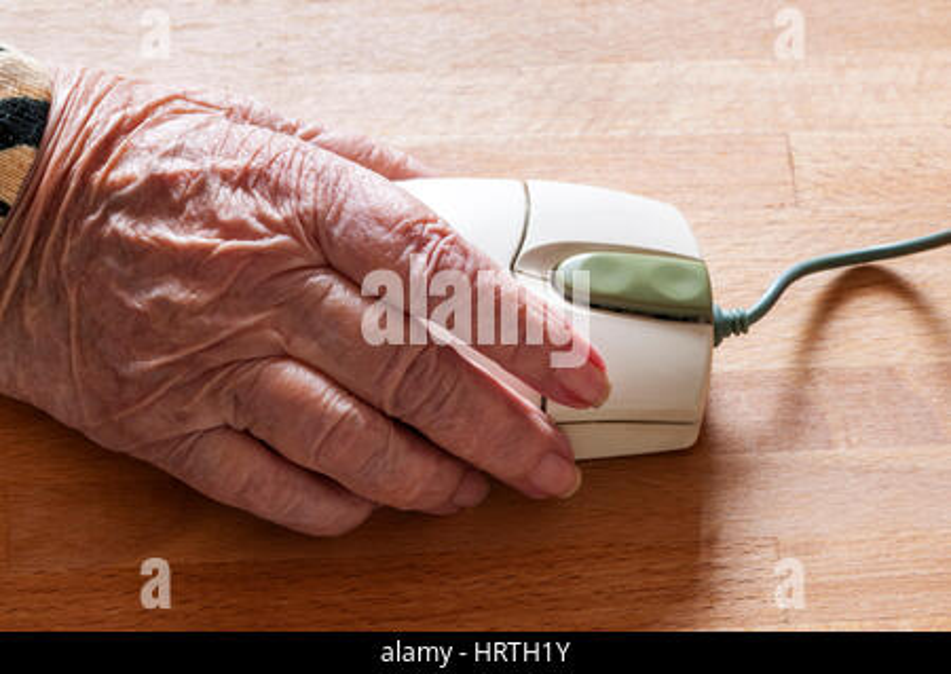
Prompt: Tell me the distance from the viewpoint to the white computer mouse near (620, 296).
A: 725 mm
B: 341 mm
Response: B: 341 mm

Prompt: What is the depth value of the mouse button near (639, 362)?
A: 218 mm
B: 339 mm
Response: B: 339 mm

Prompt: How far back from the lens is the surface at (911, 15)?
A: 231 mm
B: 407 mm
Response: B: 407 mm

